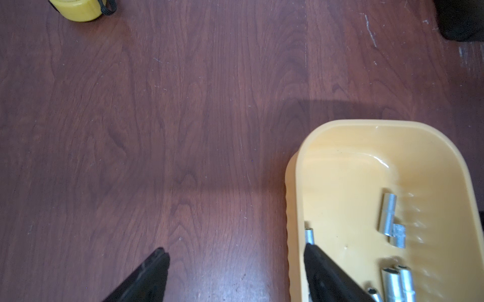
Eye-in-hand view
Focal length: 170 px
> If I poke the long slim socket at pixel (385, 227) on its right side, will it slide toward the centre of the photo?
yes
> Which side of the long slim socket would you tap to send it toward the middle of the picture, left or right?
right
